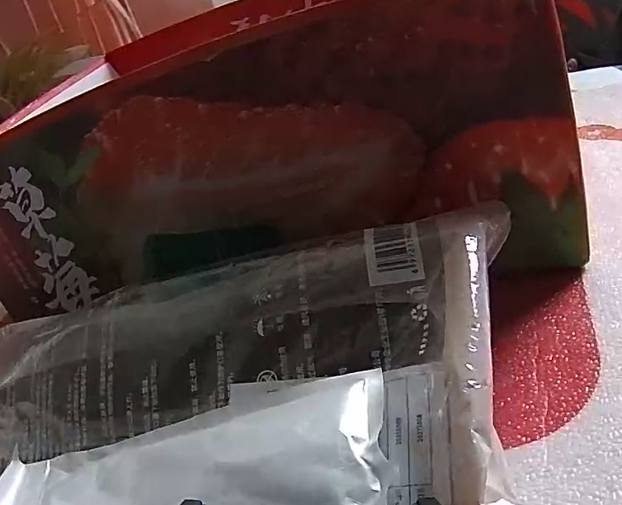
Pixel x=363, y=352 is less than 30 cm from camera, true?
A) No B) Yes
B)

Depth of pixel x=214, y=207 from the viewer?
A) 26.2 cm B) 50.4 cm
A)

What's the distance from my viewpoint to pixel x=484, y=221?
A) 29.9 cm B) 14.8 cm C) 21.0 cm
C)

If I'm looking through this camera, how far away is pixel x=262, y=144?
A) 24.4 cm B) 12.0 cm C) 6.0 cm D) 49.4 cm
A)

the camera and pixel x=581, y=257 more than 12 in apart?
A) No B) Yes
A)

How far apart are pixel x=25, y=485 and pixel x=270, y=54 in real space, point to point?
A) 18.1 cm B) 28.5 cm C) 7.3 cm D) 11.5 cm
A)

